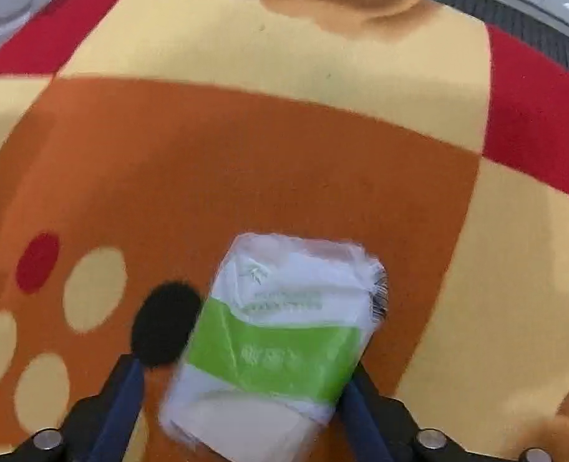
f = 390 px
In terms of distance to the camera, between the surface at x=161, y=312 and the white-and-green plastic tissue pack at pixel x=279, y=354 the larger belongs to the surface at x=161, y=312.
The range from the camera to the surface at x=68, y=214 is 16.0 cm.
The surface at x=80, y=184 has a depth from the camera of 16.6 cm.
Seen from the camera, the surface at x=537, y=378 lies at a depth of 11.4 cm.
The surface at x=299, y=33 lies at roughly 19.0 cm from the camera.
